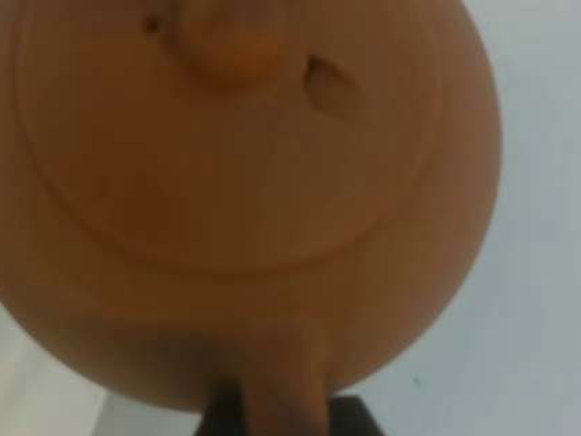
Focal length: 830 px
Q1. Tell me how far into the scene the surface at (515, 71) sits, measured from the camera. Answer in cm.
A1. Approximately 35 centimeters.

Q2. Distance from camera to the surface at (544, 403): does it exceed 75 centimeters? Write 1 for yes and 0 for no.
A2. 0

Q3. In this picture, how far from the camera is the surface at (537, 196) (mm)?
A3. Approximately 353 millimeters.

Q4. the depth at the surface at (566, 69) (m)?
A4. Approximately 0.35 meters.

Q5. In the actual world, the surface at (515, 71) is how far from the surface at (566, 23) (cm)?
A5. Approximately 3 centimeters.

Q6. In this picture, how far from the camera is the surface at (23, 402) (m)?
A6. Approximately 0.32 meters.

